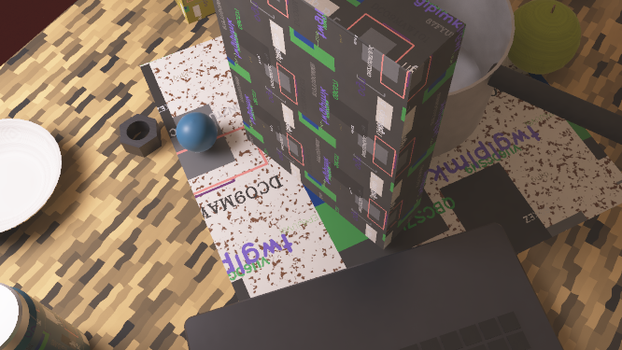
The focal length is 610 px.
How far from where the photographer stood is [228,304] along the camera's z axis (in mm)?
581

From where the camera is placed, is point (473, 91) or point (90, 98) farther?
point (90, 98)

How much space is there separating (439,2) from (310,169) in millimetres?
260

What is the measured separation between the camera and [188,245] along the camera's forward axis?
61.3cm

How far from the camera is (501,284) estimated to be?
0.566m

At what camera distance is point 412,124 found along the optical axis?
42.0cm

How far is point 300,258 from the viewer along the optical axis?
60.1 cm

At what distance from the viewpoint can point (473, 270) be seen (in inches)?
22.60

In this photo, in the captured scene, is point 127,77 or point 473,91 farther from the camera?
point 127,77

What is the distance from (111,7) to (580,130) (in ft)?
1.893

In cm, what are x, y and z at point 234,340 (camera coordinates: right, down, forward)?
(-6.9, 14.9, 55.2)

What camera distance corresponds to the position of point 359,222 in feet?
1.958

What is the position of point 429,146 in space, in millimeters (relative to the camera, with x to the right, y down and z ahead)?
(95, -23, 490)

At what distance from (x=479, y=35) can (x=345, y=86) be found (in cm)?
30.9

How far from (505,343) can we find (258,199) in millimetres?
277

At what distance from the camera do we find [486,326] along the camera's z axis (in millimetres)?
547
